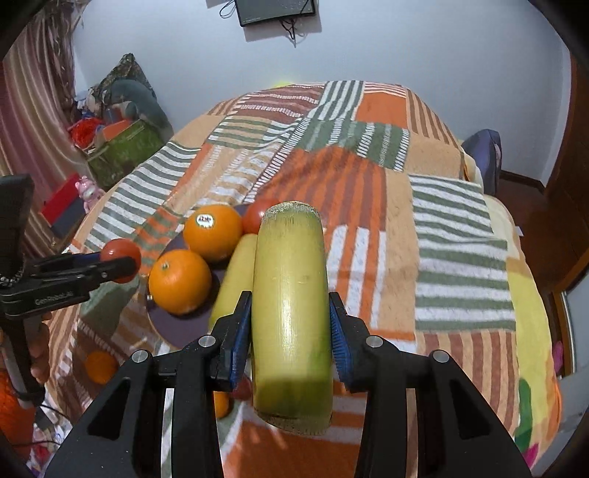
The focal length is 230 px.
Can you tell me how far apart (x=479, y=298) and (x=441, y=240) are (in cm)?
7.4

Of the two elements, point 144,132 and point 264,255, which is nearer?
point 264,255

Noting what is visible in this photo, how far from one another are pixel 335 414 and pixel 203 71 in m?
1.563

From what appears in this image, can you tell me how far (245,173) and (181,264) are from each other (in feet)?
0.614

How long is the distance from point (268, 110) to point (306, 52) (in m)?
0.835

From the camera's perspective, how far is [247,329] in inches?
3.81

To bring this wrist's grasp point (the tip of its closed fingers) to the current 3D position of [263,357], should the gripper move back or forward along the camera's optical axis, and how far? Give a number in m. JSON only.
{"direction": "back", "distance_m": 0.040}

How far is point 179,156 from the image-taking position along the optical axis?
417 mm

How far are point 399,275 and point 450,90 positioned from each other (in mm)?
1361

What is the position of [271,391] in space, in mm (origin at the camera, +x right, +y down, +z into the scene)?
(-7, 62, 81)

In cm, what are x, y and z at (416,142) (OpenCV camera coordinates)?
(23.5, -18.5, 33.7)

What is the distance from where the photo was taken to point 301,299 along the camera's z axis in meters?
0.099

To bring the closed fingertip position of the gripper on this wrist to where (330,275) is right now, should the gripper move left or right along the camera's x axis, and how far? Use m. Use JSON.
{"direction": "right", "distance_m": 0.038}

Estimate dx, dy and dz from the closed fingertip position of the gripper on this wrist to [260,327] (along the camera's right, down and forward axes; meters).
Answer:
(-0.013, 0.001, -0.034)

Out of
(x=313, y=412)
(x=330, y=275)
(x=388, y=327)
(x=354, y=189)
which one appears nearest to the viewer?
(x=313, y=412)

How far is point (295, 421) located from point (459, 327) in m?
0.163

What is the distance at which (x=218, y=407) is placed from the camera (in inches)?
4.85

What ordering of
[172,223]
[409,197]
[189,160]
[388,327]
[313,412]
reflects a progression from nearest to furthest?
[313,412] < [388,327] < [409,197] < [172,223] < [189,160]

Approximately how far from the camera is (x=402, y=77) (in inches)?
34.01

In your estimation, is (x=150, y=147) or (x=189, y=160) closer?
(x=189, y=160)

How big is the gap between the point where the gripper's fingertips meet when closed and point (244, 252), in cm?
8.4

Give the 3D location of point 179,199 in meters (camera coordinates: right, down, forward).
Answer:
(-0.177, -0.074, 0.339)

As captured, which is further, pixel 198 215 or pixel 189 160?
pixel 189 160

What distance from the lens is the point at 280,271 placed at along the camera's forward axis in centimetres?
10.6

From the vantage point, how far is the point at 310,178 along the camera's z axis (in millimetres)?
318

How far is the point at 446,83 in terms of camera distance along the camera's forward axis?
2.577 ft

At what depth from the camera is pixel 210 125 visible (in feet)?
1.494
